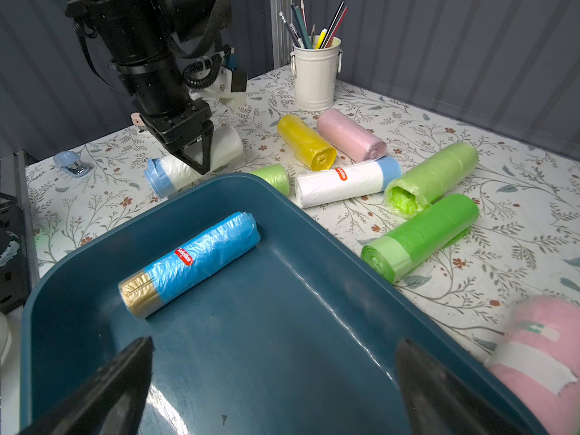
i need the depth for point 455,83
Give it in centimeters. ~50.3 centimeters
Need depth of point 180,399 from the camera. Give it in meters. ~0.212 meters
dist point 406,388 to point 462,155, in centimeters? ~35.1 centimeters
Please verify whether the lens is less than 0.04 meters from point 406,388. no
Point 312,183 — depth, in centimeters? ~33.5 centimeters
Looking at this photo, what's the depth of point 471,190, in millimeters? ~377 millimeters
